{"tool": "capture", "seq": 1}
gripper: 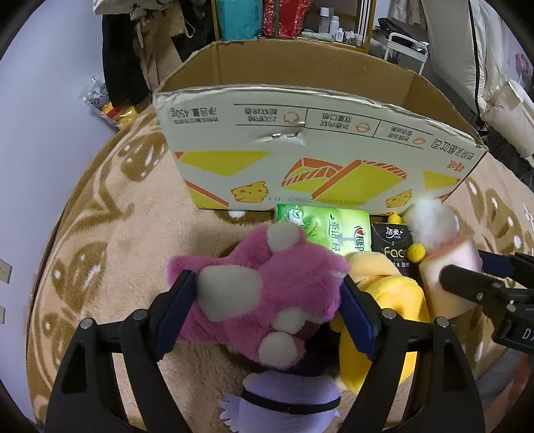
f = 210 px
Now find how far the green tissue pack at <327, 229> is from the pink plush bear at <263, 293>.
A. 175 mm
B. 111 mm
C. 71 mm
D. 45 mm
C
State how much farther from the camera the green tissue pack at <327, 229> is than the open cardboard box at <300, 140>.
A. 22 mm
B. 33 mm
B
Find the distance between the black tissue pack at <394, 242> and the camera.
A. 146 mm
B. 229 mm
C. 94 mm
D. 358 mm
A
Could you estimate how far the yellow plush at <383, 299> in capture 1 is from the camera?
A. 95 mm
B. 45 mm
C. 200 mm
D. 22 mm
A
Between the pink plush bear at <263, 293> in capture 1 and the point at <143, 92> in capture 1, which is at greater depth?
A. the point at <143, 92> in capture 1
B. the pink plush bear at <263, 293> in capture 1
A
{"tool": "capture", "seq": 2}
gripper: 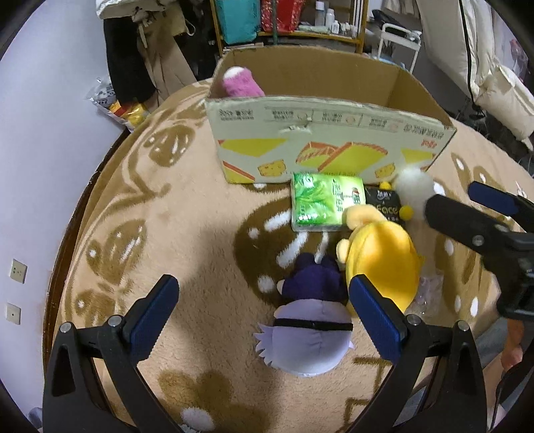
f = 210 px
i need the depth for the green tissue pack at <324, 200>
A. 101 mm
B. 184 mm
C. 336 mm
B
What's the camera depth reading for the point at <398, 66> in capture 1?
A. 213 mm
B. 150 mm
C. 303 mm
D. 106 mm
B
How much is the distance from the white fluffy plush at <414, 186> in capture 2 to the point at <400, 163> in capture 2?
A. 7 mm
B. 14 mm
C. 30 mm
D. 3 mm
C
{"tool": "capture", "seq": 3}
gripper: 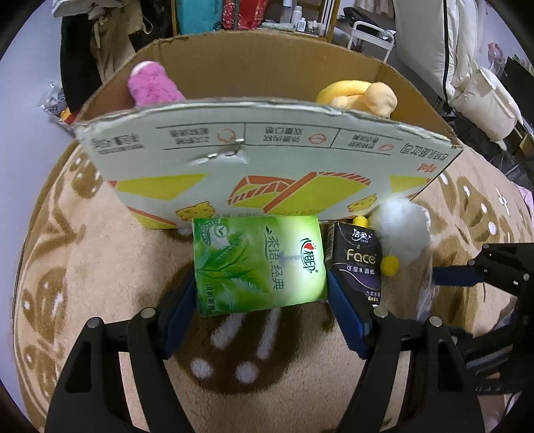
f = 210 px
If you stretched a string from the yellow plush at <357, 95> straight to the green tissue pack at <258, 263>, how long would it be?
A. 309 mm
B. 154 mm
B
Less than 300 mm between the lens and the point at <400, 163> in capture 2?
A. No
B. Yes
B
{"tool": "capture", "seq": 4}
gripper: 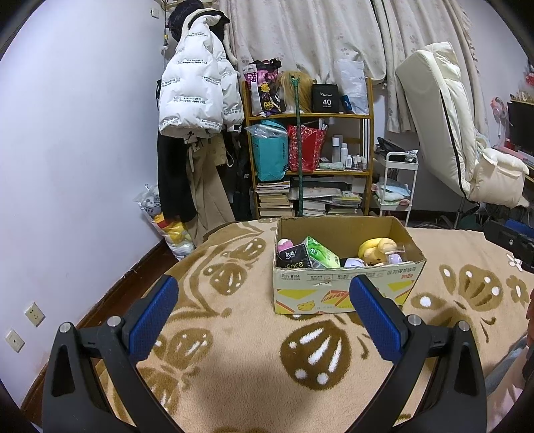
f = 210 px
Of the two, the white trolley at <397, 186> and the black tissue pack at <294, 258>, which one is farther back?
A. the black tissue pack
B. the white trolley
B
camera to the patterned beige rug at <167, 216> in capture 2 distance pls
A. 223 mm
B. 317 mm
A
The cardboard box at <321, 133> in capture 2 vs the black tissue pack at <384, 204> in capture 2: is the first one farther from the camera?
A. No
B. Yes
A
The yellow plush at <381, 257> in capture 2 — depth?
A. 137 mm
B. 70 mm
A
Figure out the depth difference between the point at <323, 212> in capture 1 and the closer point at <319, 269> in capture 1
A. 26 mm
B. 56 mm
B
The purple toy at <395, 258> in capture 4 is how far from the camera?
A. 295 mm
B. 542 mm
A
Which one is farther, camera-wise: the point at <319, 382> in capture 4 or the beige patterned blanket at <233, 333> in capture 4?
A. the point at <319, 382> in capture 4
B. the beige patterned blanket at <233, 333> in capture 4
B
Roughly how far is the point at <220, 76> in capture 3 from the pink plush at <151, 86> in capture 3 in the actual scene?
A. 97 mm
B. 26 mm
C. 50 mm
A
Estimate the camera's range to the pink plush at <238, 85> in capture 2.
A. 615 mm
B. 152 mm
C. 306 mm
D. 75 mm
B
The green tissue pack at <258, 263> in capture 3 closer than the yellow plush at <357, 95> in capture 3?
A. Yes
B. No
A
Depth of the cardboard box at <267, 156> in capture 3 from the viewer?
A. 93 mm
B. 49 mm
A
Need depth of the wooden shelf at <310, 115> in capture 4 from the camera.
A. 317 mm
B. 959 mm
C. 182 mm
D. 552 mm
B
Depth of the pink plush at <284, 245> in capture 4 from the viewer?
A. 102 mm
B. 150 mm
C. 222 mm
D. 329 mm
D
